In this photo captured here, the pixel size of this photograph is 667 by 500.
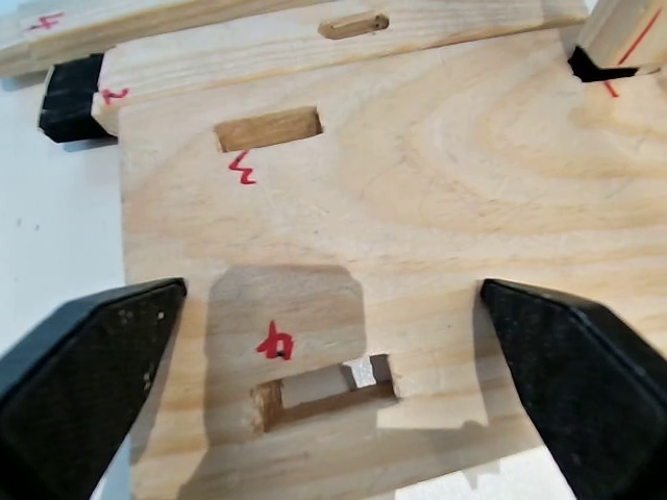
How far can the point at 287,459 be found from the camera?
0.089 meters

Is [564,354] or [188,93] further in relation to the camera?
[188,93]

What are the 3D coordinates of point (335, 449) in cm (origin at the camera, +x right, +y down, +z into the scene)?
(0.1, 5.1, 9.0)

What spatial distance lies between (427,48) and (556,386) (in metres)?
0.137

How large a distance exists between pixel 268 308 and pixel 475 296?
6.3 centimetres

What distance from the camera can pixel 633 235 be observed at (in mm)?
107

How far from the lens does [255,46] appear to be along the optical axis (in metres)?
0.138

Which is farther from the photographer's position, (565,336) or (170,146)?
(170,146)

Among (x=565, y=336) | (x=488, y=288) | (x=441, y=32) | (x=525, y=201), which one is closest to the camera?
(x=565, y=336)

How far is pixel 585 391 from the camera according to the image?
0.200ft

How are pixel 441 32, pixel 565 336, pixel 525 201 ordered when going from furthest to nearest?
pixel 441 32 > pixel 525 201 > pixel 565 336

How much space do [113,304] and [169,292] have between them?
0.019m

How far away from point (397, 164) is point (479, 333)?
6.2 centimetres

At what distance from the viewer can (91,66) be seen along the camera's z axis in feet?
0.473

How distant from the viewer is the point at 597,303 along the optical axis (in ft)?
0.216

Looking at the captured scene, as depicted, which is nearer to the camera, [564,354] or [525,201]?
[564,354]

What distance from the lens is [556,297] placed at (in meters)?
0.071

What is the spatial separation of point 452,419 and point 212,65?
0.533 ft

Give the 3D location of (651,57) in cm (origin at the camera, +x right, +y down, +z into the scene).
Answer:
(12.5, -8.3, 11.9)

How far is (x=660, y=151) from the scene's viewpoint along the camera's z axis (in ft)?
0.383

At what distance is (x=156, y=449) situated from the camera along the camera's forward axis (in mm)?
86

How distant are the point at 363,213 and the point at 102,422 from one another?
0.284 feet

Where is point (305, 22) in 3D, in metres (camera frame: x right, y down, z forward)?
(-0.012, -0.110, 0.142)
